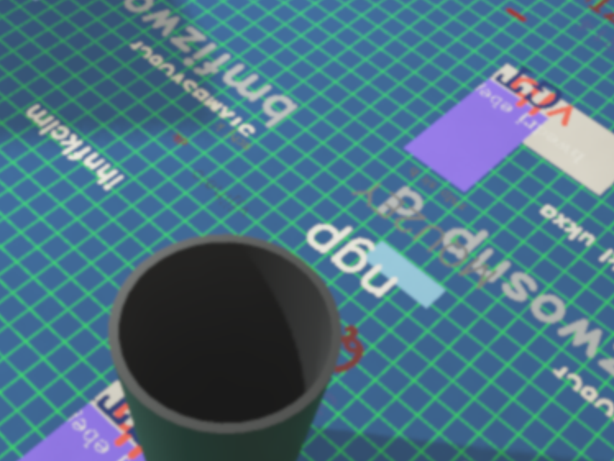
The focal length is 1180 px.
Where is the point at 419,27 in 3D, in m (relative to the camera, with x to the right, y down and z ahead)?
(0.056, -0.101, 0.591)

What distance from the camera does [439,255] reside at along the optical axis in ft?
1.664

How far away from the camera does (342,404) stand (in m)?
0.460

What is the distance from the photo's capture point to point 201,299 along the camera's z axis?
15.50 inches

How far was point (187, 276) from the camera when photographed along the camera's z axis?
383mm

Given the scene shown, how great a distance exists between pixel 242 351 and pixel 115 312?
2.85 inches

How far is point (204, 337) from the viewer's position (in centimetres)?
40.9

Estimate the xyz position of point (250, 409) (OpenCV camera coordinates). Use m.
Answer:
(-0.021, 0.067, 0.439)

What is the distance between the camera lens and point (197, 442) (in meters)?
0.342

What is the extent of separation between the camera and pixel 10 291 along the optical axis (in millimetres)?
479

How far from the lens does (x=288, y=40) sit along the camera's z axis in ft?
1.899

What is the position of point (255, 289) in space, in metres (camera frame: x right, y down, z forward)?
(-0.017, 0.020, 0.390)

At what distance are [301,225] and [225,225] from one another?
33 mm

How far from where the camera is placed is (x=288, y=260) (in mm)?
372
